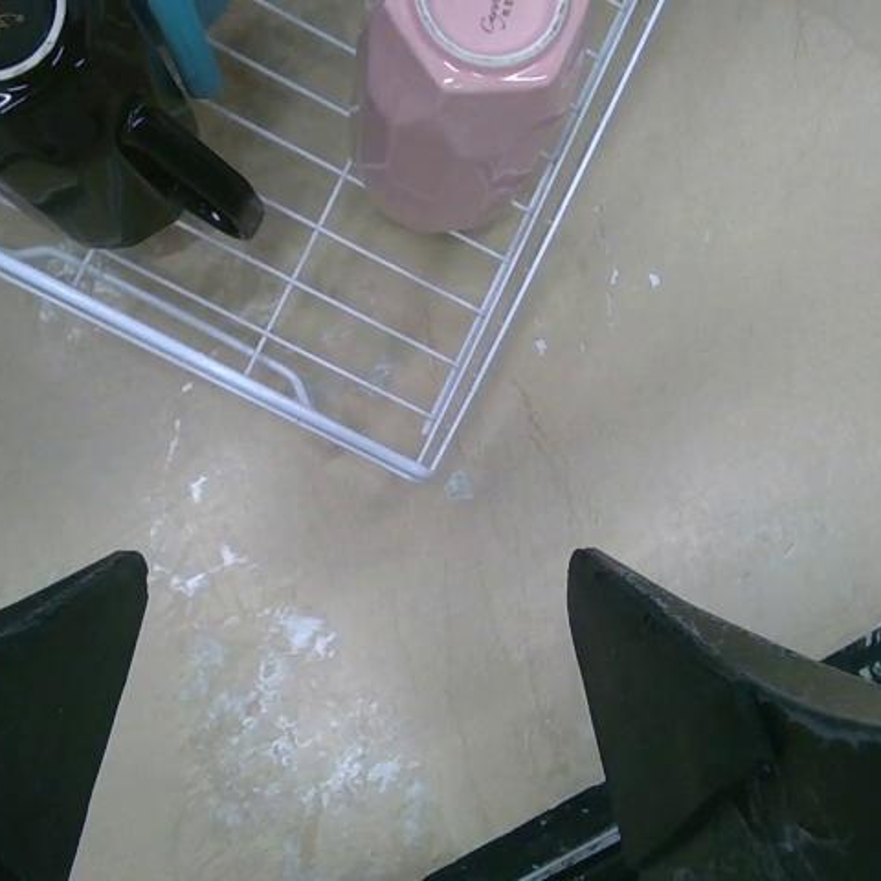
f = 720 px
Operator: In the camera image, is it false that the pink cup seen at (x=468, y=83) isn't on the black mug seen at (x=48, y=92)'s right?
1. no
2. yes
Robot: 2. yes
Operator: Coming at the pink cup seen at (x=468, y=83) from the same side as the black mug seen at (x=48, y=92): is that the left or right in the camera image?
1. left
2. right
Robot: 1. left
